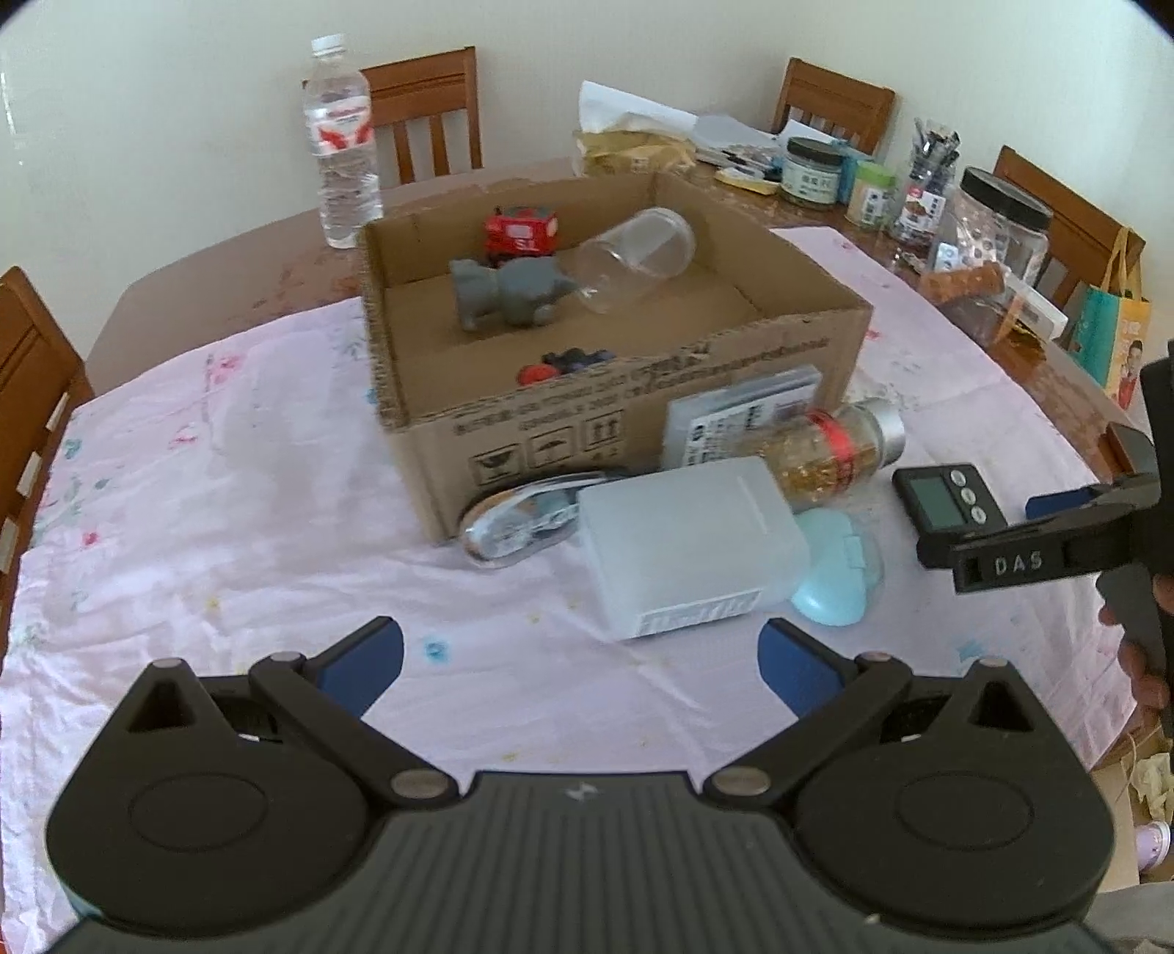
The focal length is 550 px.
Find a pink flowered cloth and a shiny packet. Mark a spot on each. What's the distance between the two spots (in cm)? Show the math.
Pink flowered cloth: pixel (221, 478), depth ≈ 27.0 cm
Shiny packet: pixel (514, 518), depth ≈ 22.8 cm
Difference across the image ≈ 18.3 cm
Depth difference = 27.0 - 22.8 = 4.2 cm
Total distance = √(difference across the image² + depth difference²) = √(18.3² + 4.2²) = 18.8 cm
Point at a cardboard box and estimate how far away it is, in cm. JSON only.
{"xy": [800, 331], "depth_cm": 23.7}
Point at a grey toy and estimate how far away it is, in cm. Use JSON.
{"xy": [507, 290], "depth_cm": 30.6}
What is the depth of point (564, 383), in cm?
20.5
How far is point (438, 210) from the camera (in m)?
0.353
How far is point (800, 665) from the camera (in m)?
0.109
